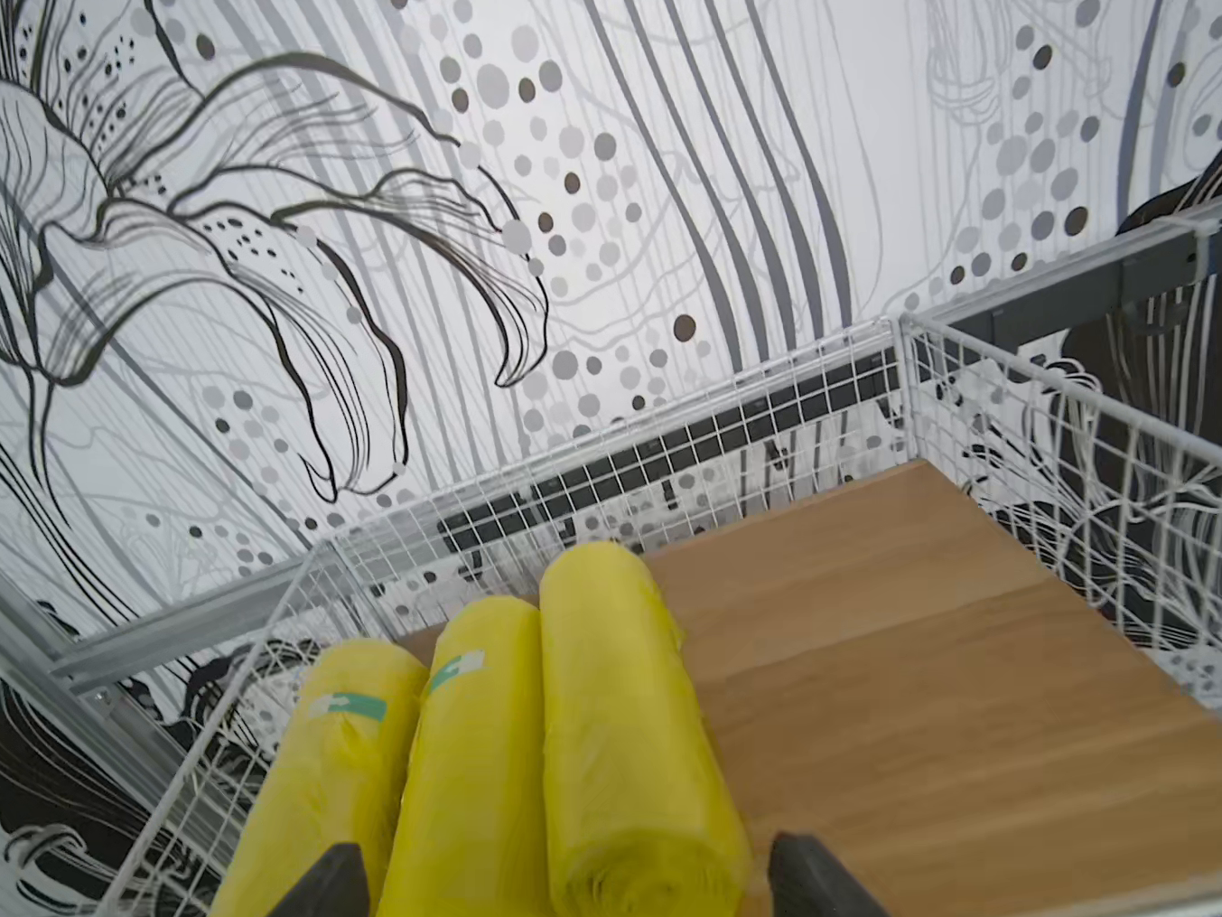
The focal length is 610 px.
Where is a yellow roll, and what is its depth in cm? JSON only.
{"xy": [645, 833], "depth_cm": 14.5}
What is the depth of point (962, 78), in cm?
32.2
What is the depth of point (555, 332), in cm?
38.7
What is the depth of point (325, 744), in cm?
21.3
